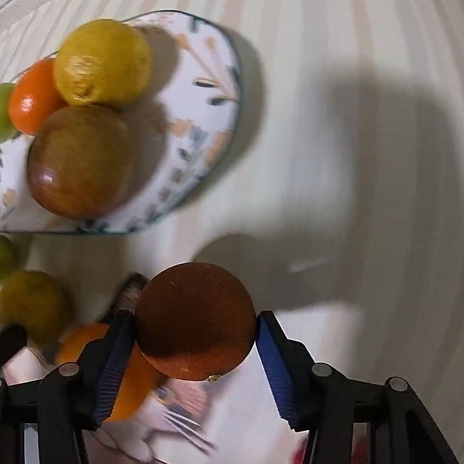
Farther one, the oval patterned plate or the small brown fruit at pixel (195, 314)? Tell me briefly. That would be the oval patterned plate.
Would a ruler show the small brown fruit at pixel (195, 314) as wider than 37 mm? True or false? True.
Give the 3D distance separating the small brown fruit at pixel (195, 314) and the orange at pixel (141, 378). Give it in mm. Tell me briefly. It's about 70 mm.
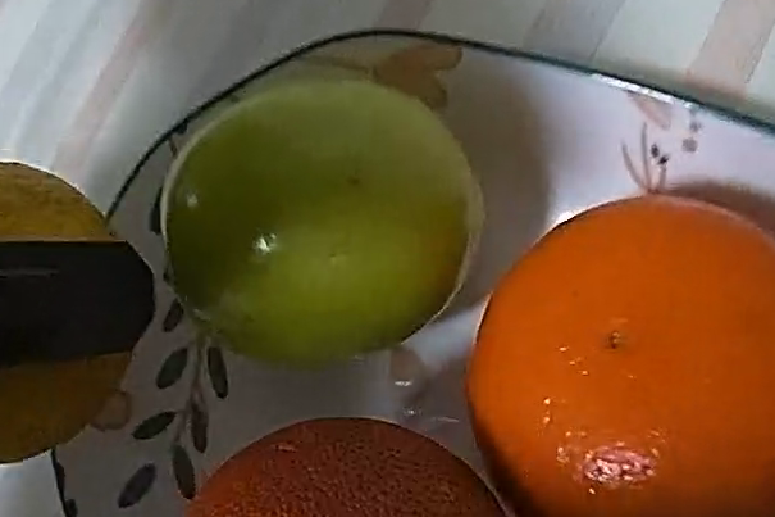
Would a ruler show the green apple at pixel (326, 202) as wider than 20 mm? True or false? True.
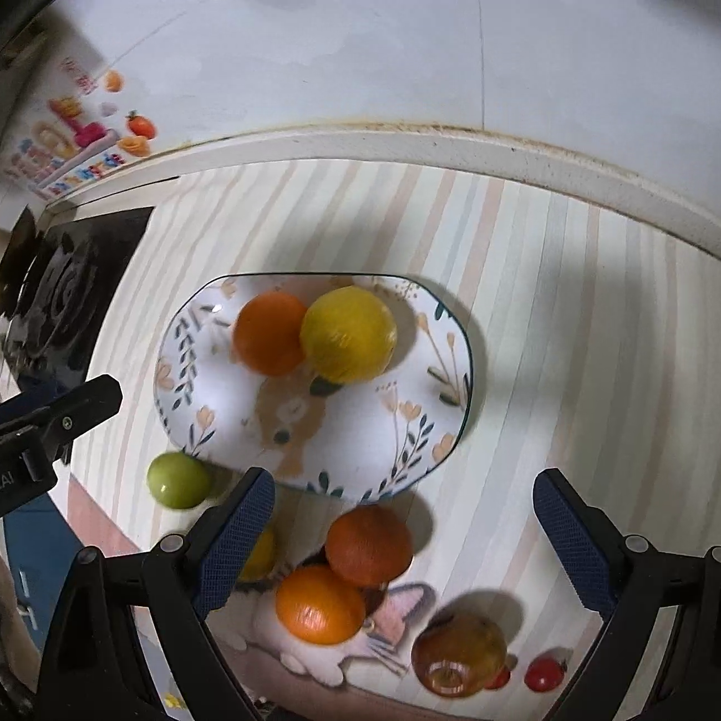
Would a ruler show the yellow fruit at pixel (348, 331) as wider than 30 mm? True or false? True.
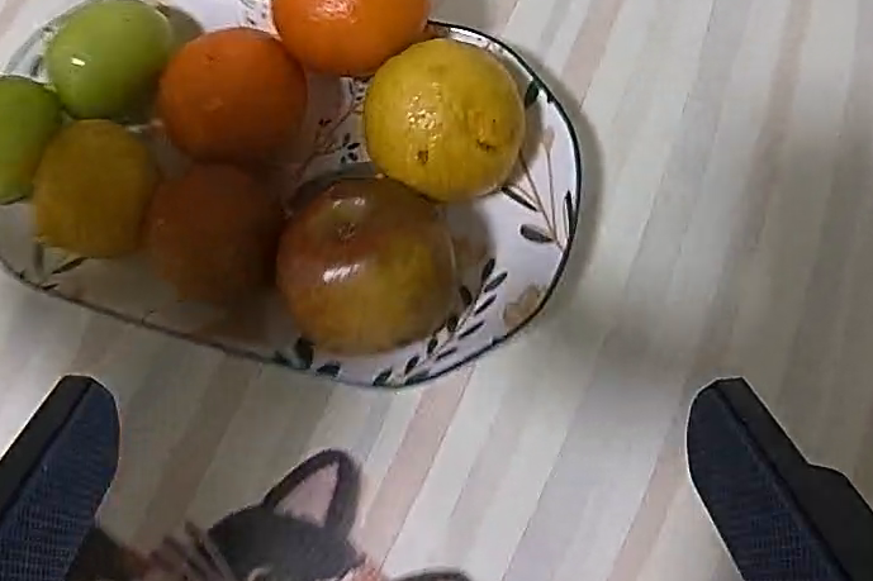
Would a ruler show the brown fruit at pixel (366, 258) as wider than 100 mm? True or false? False.
